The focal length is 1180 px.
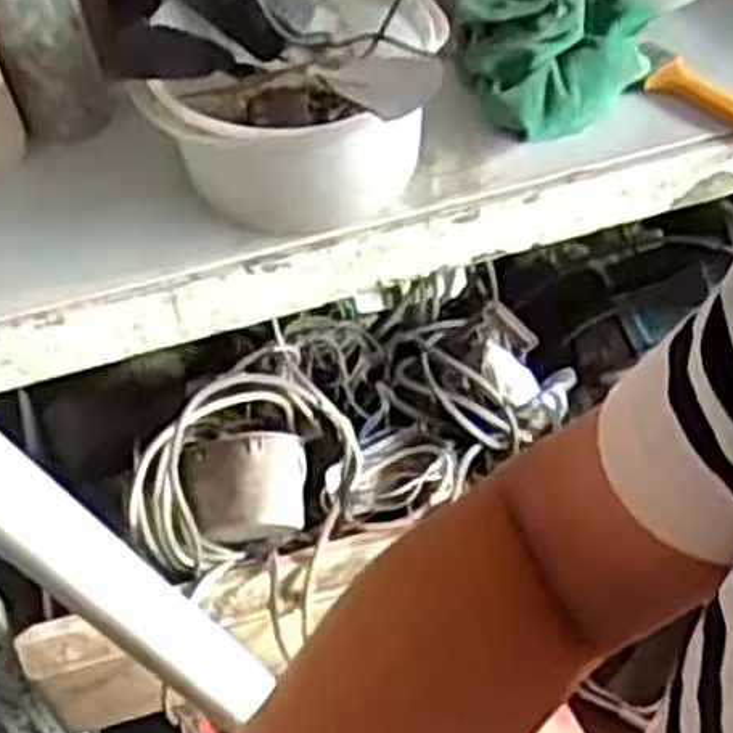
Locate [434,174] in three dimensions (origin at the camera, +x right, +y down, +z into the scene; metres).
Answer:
(0.047, -0.130, 0.802)

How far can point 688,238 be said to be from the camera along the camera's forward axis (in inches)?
42.78

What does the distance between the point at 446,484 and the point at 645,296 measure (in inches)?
10.31

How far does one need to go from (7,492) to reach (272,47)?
32.7cm

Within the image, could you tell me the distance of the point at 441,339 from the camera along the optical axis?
1019 mm

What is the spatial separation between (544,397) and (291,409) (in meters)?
0.224

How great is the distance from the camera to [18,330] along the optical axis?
2.424 feet

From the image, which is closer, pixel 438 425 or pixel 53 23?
pixel 53 23

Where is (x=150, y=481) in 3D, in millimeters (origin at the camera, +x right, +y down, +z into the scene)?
(-161, 86, 903)

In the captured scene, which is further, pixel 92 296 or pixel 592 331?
pixel 592 331

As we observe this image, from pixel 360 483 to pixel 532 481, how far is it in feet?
1.932

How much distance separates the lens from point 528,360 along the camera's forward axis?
3.395 feet

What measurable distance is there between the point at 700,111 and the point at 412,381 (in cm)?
34.9

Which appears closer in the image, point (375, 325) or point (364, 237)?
point (364, 237)

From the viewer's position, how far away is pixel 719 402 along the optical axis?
0.319 metres

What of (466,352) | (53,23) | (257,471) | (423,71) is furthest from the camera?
(466,352)

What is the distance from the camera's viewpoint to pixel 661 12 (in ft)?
2.907

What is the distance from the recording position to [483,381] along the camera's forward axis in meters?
0.982

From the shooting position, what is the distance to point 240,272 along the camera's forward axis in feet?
2.492

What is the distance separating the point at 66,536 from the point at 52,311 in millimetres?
138

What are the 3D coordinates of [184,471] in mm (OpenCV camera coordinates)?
(-141, 82, 936)

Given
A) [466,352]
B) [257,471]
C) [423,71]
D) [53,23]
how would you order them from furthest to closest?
[466,352] → [257,471] → [53,23] → [423,71]

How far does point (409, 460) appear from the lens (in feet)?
3.294
